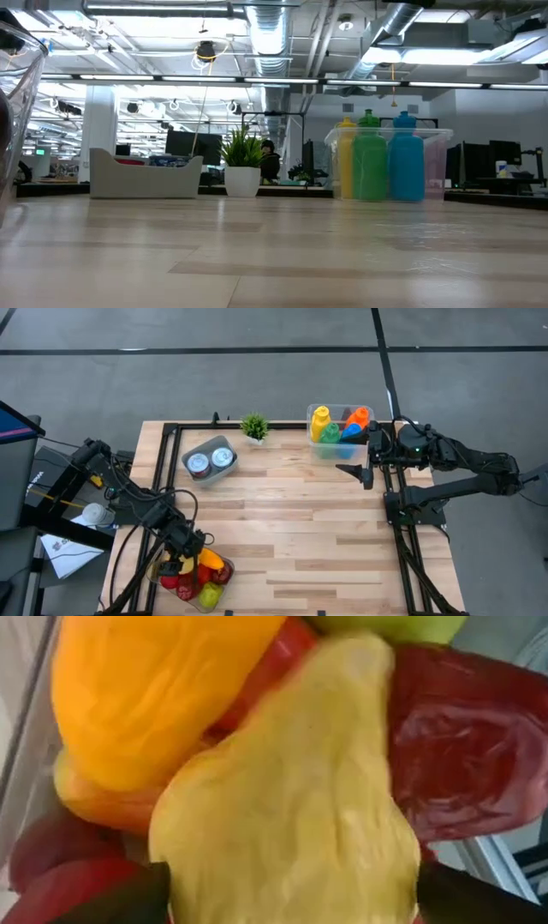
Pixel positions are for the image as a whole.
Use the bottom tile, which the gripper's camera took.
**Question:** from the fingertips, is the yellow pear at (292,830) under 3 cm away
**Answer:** yes

